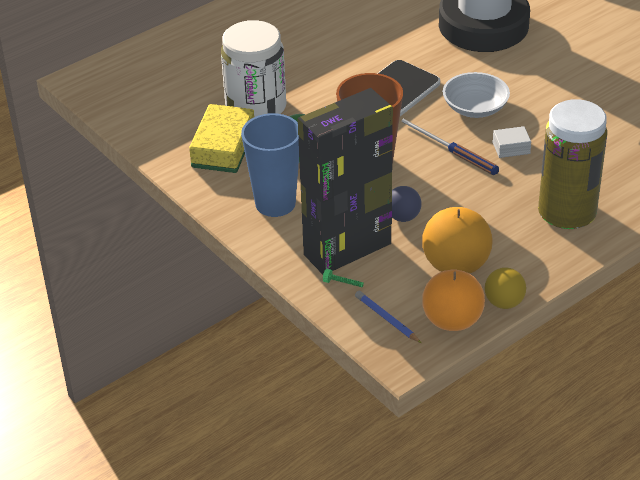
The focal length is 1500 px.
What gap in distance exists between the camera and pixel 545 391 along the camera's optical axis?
234.3cm

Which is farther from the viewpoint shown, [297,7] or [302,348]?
[302,348]

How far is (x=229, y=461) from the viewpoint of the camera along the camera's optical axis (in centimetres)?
225.6

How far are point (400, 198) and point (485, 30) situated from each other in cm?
34.2

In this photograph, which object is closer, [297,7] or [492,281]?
[492,281]

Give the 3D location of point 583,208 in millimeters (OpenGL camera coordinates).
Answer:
(285, 34, -1619)

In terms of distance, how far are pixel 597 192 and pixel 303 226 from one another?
321 mm

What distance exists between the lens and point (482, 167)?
5.627 feet

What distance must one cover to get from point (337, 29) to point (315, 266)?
0.449m

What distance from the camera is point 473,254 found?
1553 mm

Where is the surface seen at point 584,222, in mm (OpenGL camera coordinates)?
(289, 19, -1634)

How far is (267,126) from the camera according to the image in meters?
1.649

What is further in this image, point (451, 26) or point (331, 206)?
point (451, 26)

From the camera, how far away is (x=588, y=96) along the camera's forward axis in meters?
1.820

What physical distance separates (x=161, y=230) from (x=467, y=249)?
0.817 m

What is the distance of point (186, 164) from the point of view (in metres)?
1.744

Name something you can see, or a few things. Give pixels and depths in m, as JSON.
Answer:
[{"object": "ball", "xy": [405, 203], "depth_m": 1.632}, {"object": "bowl", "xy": [476, 94], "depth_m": 1.822}]

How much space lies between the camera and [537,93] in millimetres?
1827
